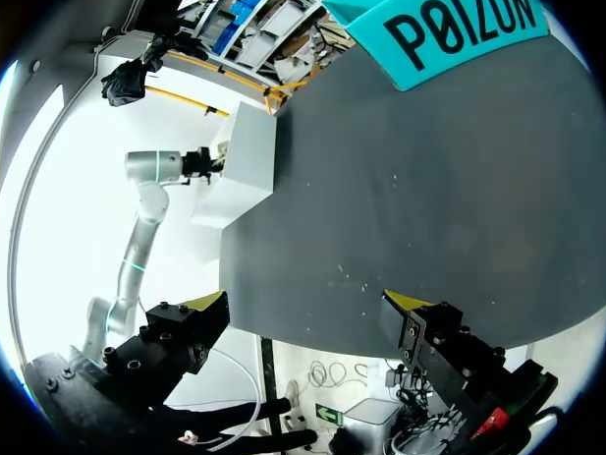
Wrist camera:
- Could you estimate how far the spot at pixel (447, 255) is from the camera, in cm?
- 20 cm
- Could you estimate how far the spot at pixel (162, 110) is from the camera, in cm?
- 136 cm
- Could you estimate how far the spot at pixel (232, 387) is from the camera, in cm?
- 129 cm
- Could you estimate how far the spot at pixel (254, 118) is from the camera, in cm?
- 55 cm
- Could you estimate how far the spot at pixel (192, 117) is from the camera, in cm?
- 154 cm
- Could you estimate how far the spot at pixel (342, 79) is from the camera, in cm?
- 40 cm
